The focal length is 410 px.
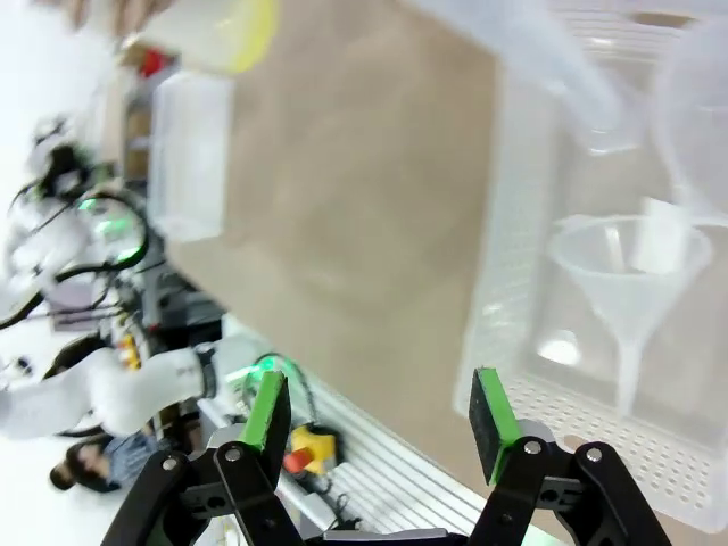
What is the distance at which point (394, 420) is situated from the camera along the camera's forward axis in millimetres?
436

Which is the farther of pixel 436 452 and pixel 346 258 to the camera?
pixel 346 258

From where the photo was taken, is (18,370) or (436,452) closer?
(436,452)

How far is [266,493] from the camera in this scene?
83 mm

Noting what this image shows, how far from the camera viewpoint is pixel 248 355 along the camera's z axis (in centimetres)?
88.5

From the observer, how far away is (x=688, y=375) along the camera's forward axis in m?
0.222

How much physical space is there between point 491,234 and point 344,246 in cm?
18.4

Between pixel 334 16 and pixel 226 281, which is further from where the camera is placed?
pixel 226 281

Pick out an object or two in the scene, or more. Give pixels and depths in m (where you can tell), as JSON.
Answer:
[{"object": "flask", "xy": [206, 27]}, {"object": "funnel", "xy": [626, 279], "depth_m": 0.254}]

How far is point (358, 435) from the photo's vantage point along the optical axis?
0.699m

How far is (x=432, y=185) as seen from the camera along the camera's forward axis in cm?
36.6

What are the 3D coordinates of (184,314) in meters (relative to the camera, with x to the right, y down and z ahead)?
(-0.928, 0.185, 1.940)

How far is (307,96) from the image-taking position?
477 mm

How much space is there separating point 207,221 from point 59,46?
13.211 ft

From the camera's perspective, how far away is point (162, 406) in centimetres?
75.0

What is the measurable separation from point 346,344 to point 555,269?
0.265 metres

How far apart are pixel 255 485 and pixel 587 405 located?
0.931 feet

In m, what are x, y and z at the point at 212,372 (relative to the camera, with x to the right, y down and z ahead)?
(-0.335, 0.203, 0.826)
